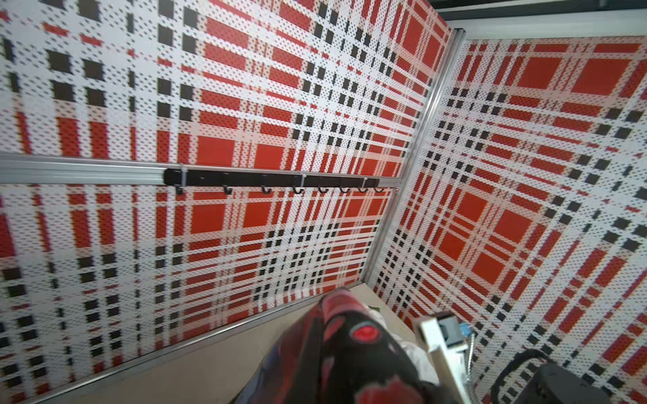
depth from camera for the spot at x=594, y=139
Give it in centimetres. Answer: About 52.9 centimetres
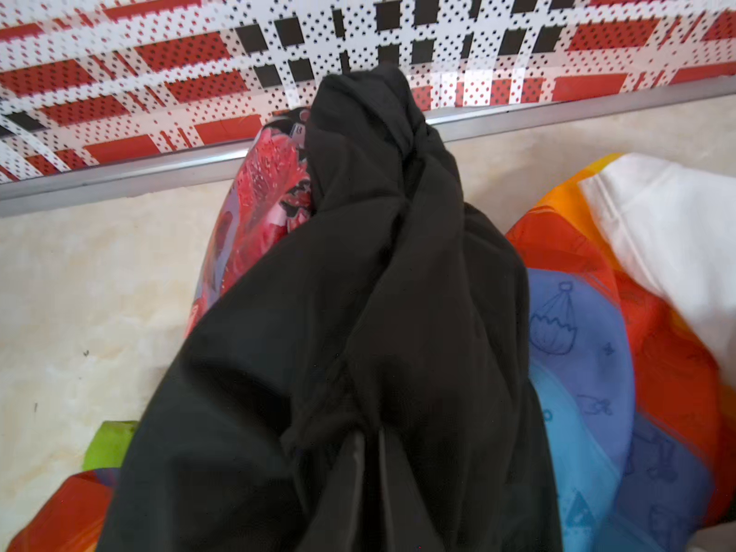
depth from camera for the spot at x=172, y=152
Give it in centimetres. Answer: About 32.9 centimetres
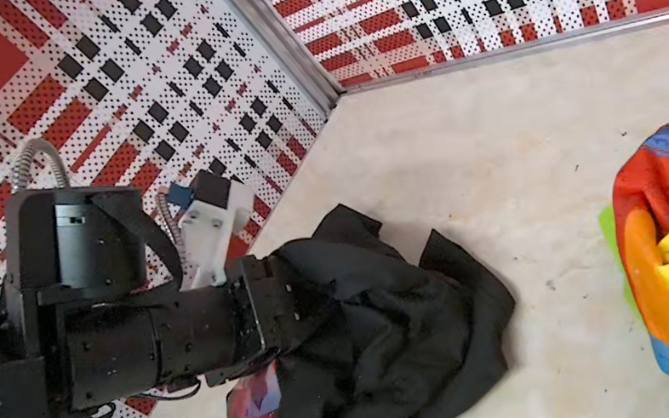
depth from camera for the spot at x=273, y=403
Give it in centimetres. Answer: About 42.7 centimetres
